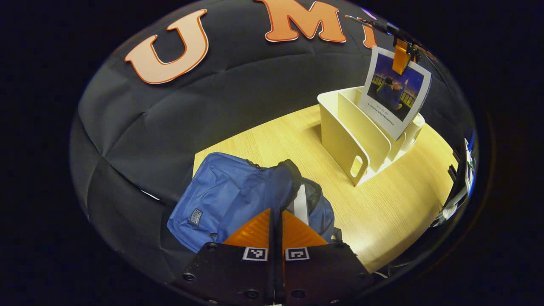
sensor-to-cream bookshelf near [340, 136] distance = 30.2 cm.
the blue schoolbag near [229, 195] range from camera = 30.9 cm.
the blue schoolbag near [229, 195] to the cream bookshelf near [340, 136] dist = 31.9 cm.
which farther the surface at [316, 175] or the surface at [194, 115] = The surface at [194, 115].
the surface at [356, 197] depth from viewpoint = 29.4 cm.
which nearer the surface at [251, 206] or the surface at [238, 86] = The surface at [251, 206].
